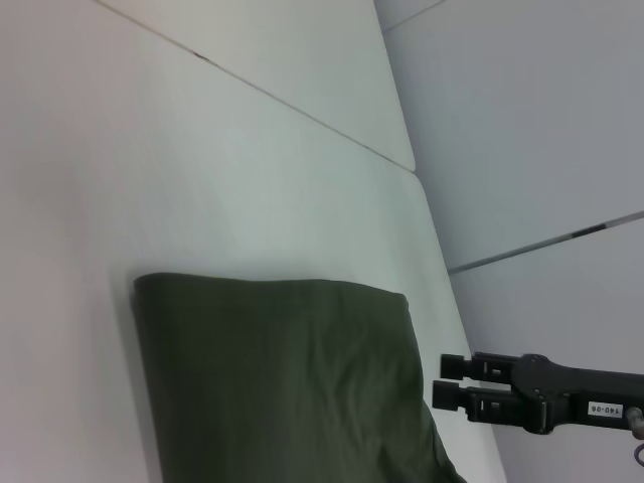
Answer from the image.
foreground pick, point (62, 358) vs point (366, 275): point (62, 358)
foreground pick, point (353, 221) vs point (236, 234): point (236, 234)
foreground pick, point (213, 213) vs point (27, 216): point (27, 216)
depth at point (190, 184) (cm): 39.5
